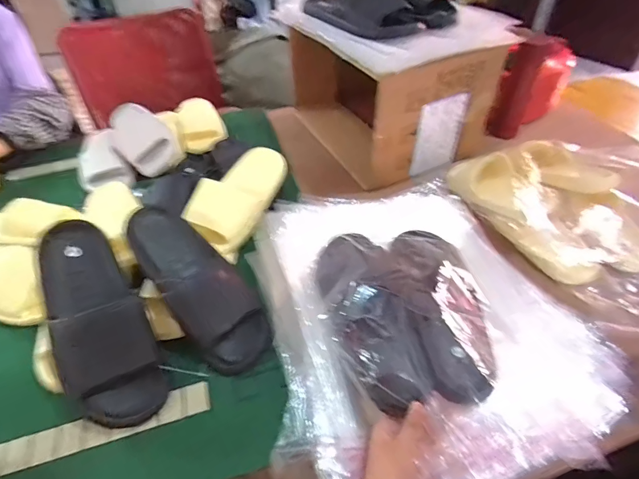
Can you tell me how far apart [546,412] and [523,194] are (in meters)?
0.321

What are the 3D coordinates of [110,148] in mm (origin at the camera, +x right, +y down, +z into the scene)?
(-435, -190, 771)

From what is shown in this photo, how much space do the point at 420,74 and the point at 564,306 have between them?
0.429 meters

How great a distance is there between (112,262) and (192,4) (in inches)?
74.85

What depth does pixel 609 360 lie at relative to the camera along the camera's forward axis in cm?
48.7

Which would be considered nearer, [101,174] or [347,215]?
[347,215]

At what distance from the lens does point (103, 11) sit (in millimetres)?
1804

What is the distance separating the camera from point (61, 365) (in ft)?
1.505

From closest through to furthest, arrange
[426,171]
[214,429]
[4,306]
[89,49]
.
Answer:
1. [214,429]
2. [4,306]
3. [426,171]
4. [89,49]

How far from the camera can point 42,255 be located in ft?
1.634

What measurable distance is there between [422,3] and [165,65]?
816 mm

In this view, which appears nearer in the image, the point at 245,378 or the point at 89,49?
the point at 245,378

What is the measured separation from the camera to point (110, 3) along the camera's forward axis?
1.789 meters

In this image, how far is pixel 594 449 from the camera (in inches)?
13.87

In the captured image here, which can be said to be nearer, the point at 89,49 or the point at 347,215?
the point at 347,215

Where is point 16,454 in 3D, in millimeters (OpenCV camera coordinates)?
(-365, 259, 447)

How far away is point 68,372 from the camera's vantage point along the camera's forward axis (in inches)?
18.01

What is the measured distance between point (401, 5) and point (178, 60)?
0.779 metres

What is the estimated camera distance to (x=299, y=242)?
1.867 ft

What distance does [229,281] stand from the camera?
0.537 m

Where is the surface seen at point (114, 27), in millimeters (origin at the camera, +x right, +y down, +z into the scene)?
(-581, -602, 1051)

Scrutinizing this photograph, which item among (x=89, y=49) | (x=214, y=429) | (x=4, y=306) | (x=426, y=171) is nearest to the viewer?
(x=214, y=429)

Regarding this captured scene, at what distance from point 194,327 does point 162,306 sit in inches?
2.35
